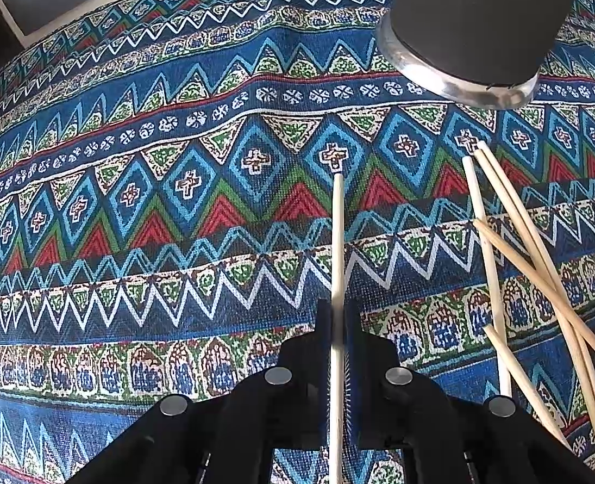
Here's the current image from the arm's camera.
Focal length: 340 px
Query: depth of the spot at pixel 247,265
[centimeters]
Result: 13.8 cm
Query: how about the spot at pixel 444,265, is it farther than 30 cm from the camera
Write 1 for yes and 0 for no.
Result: 0
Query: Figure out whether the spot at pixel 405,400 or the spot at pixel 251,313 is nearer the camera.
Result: the spot at pixel 405,400
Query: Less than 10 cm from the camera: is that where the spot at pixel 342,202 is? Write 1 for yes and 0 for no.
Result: 0
